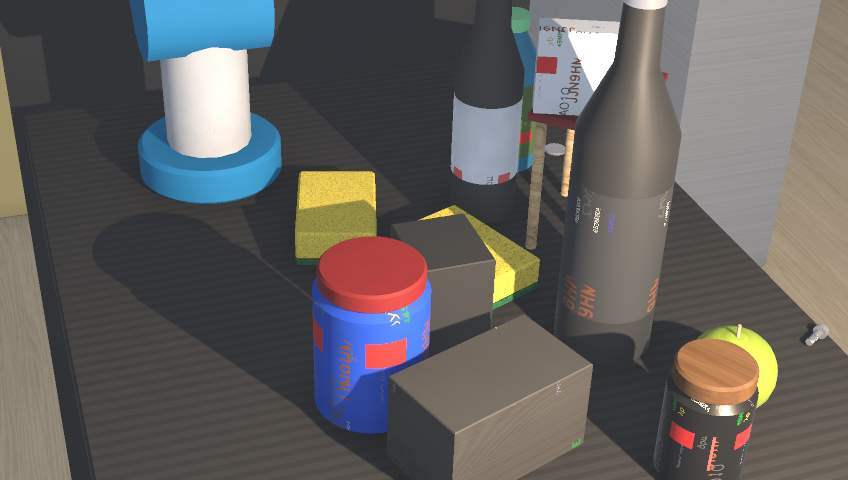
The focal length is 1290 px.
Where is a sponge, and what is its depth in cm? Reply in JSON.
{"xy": [332, 211], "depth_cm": 110.9}
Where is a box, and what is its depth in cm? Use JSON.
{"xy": [489, 406], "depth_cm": 83.8}
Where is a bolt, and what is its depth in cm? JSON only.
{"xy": [817, 334], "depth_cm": 102.2}
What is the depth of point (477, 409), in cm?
83.5
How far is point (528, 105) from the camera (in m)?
1.204
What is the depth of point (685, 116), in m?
2.140
